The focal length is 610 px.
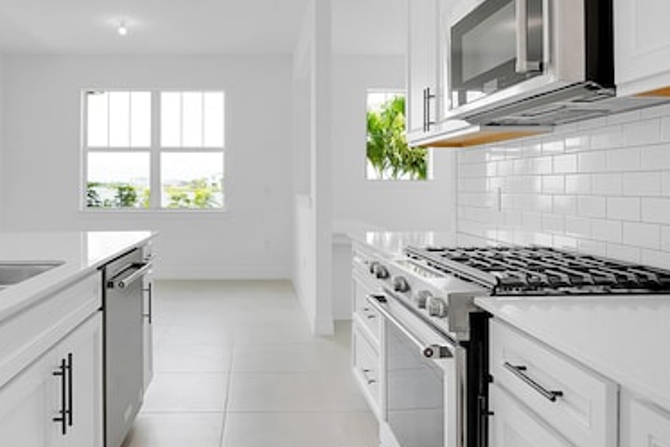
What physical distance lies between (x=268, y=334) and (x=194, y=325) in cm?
66

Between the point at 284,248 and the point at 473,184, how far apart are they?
4.42 metres

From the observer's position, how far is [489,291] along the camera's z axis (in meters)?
1.53

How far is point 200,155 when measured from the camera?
7.34m

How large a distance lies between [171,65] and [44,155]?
190 centimetres

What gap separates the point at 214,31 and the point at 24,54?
2.67 m

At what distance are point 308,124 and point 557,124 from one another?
4234 mm

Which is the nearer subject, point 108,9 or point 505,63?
point 505,63

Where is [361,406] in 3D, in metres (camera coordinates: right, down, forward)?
(0.13, 0.94, 3.29)

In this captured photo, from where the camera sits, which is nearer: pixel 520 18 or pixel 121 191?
pixel 520 18

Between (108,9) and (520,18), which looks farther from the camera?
(108,9)

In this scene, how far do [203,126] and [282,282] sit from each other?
2128 millimetres

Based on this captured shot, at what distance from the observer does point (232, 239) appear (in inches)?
288

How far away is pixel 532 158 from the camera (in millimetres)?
2577

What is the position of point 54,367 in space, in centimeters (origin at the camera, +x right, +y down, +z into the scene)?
(-81, 41, 172)

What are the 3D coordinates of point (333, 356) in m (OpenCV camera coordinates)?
(-0.03, 0.88, 4.16)

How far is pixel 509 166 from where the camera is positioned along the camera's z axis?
2.80 metres

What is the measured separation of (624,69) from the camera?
5.01 ft

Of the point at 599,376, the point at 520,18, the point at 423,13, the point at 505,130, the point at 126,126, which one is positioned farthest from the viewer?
the point at 126,126

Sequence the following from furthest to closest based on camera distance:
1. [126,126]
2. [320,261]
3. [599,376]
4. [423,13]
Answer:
[126,126], [320,261], [423,13], [599,376]

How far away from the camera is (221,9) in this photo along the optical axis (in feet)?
17.4

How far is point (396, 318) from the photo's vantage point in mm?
2128

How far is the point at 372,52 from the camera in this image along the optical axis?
750 cm
